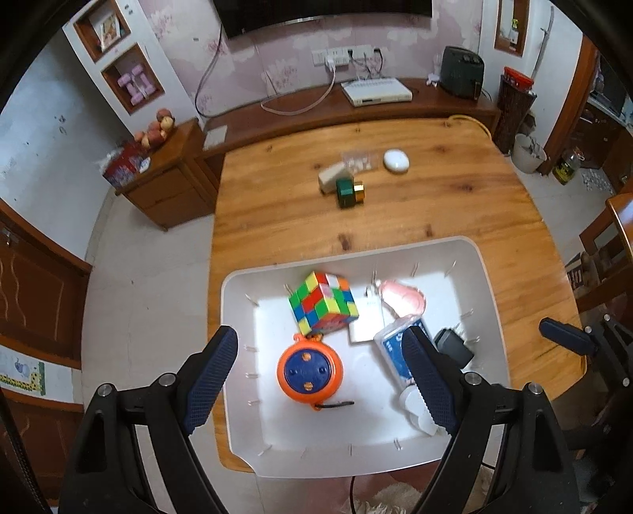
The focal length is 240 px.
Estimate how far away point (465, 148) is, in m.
0.421
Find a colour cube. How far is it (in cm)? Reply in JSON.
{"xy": [323, 303], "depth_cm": 25.9}
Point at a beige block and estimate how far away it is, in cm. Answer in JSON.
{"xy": [330, 178], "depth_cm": 38.1}
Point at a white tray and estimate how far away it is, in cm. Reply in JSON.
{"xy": [277, 427], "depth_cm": 27.0}
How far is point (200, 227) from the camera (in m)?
1.307
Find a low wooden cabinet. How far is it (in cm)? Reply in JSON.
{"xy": [170, 186], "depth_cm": 103.5}
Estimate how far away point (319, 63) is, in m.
1.002
